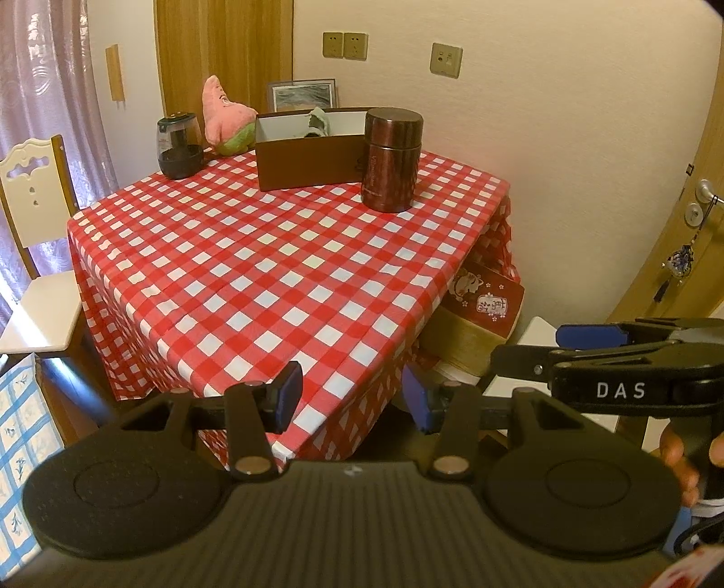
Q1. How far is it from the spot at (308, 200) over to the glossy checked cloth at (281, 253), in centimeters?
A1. roughly 18.7 centimeters

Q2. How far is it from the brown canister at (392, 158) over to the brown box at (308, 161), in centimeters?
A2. roughly 19.8 centimeters

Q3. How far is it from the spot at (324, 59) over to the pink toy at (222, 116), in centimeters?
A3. roughly 41.6 centimeters

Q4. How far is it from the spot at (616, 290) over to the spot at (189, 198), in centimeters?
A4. roughly 117.1 centimeters

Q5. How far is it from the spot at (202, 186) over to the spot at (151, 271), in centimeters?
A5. roughly 32.0 centimeters

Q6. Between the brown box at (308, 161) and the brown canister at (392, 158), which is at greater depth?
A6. the brown box

